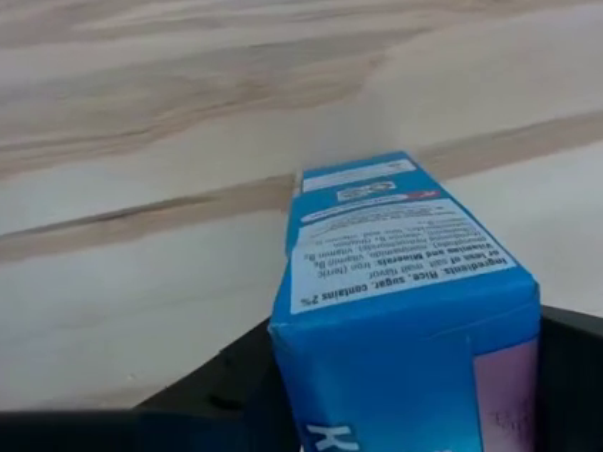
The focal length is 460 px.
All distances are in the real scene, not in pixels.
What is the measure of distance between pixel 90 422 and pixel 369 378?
0.153ft

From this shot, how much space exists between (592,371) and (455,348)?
2.0cm

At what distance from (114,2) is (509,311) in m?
0.15

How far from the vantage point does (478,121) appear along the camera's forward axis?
0.18 m

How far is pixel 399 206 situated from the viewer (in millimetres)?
109

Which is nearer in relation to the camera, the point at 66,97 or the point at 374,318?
the point at 374,318

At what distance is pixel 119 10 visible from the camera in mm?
158

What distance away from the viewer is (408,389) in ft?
0.24

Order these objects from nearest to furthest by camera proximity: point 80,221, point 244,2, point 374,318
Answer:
point 374,318 < point 244,2 < point 80,221

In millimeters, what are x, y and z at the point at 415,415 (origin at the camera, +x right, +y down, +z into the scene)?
(19, 32, 75)

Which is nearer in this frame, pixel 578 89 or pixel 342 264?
pixel 342 264

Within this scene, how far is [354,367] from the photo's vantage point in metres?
0.07

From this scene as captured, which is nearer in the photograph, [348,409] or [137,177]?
[348,409]

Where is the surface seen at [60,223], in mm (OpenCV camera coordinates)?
(-88, -1, 181)

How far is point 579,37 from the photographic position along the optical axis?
175 mm

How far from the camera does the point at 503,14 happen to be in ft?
0.56

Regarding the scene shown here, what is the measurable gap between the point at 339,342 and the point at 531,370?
3.3 cm

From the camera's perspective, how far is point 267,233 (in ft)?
0.63

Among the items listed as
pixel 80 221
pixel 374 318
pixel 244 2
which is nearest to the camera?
pixel 374 318

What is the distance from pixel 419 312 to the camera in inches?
2.75

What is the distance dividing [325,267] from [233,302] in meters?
0.12

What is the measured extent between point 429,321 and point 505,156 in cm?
14.5

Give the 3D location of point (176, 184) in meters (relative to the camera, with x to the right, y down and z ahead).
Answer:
(-0.046, -0.015, 0.180)
